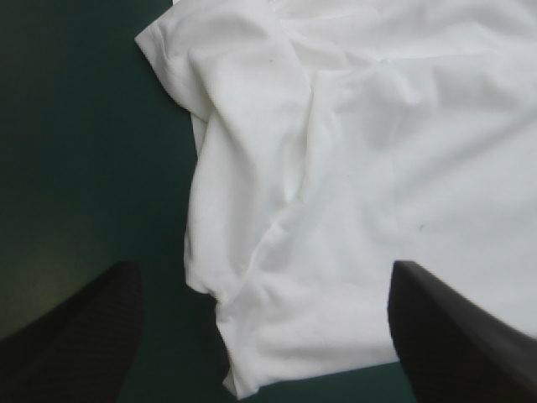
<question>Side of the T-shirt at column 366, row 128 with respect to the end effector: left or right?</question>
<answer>Right.</answer>
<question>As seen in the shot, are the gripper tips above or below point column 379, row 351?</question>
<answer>Above.</answer>
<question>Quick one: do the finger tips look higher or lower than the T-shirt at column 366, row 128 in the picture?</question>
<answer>Lower.</answer>
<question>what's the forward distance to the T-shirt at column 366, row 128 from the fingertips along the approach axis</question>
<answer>7.1 in.</answer>
